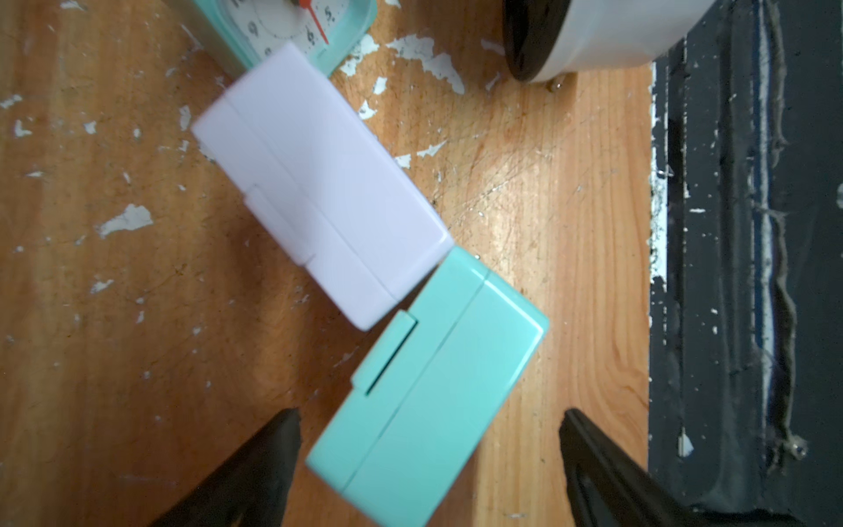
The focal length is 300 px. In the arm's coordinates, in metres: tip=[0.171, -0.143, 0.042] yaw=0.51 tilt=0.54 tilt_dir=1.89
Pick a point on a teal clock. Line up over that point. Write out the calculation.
Teal clock: pixel (241, 30)
Going straight down, the gripper lands at: (426, 422)
Error right in the image ~ -0.054 m
Error up in the image ~ 0.110 m
Image right, in the arm's axes = (cos(yaw), sin(yaw)) = (cos(0.51), sin(0.51)) = (0.873, 0.488)
Image up, in the arm's axes = (-sin(yaw), cos(yaw)) = (-0.488, 0.873)
Move = error right * image right + error up * image up = -0.054 * (0.873, 0.488) + 0.110 * (-0.488, 0.873) = (-0.101, 0.070) m
Goal = tip + move = (0.171, -0.143) + (-0.101, 0.070) = (0.070, -0.073) m
Distance to move = sqrt((-0.101)**2 + 0.070**2) = 0.123 m
Lined up to begin with (within 0.02 m)? 0.123 >= 0.02, so no
